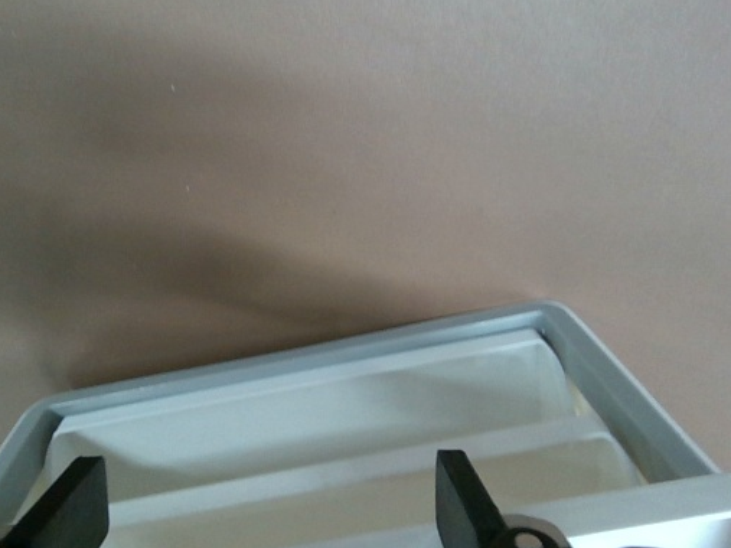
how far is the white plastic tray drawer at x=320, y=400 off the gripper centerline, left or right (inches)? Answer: 0.6 inches right.
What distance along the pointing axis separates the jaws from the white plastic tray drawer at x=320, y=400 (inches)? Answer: 4.3 inches.
